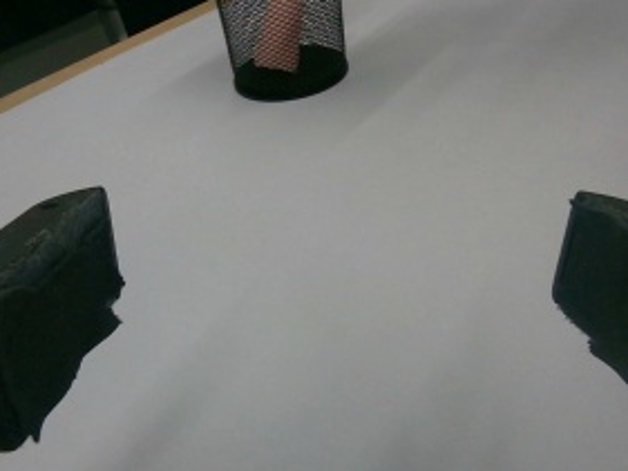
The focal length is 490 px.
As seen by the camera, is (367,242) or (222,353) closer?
(222,353)

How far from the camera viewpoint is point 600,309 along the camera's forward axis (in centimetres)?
8.7

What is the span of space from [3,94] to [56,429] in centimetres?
174.9

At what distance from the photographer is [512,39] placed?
0.348m

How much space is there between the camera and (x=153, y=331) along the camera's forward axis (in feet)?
0.615

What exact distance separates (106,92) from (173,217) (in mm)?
203

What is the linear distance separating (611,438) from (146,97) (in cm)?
35.1

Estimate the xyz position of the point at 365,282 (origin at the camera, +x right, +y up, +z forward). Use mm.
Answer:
(20, -19, 193)

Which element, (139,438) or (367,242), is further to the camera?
(367,242)

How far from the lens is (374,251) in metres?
0.206

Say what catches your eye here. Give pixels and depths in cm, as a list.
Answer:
- cup (284, 21): 29.3 cm

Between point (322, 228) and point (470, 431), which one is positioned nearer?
point (470, 431)

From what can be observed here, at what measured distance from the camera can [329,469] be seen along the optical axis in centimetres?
13.9

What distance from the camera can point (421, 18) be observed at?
40.3cm

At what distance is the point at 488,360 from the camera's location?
0.160 metres

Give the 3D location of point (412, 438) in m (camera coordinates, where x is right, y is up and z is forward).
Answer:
(0.029, -0.060, 0.143)

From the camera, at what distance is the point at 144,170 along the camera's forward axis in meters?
0.282

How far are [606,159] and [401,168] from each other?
0.316ft
